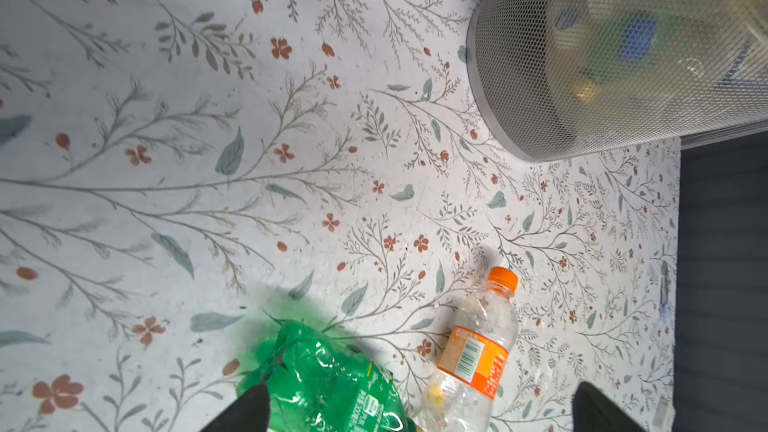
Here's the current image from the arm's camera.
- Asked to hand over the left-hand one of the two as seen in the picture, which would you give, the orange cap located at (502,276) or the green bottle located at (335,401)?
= the green bottle
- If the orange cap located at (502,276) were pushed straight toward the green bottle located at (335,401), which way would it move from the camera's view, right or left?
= left
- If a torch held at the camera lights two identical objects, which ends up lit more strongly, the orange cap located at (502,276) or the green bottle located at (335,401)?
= the green bottle
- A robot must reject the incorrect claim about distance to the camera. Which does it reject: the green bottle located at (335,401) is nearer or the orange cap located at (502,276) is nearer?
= the orange cap is nearer
